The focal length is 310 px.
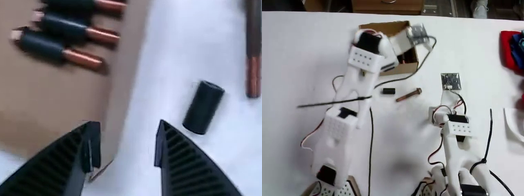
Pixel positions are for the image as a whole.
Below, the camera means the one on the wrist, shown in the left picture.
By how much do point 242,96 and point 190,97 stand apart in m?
0.035

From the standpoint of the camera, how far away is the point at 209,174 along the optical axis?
101 mm

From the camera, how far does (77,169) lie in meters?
0.110

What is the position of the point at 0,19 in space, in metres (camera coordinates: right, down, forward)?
(-0.111, -0.067, 0.259)

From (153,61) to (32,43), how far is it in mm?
94

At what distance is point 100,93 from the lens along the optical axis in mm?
247

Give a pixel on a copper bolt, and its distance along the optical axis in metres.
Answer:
[253,36], 0.202 metres

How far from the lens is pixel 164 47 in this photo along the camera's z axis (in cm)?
22.9

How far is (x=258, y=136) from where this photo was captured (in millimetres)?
222

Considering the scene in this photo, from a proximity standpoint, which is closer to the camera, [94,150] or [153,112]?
[94,150]

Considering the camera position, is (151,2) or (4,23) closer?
(151,2)

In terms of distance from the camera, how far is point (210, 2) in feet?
0.704

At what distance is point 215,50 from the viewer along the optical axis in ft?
0.721

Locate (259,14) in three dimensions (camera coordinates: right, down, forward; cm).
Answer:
(8.0, -5.3, 19.9)

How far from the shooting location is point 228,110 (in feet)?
0.737

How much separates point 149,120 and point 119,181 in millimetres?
59

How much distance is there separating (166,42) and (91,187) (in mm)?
136

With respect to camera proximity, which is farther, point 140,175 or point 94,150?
point 140,175

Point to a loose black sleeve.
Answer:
[203, 108]
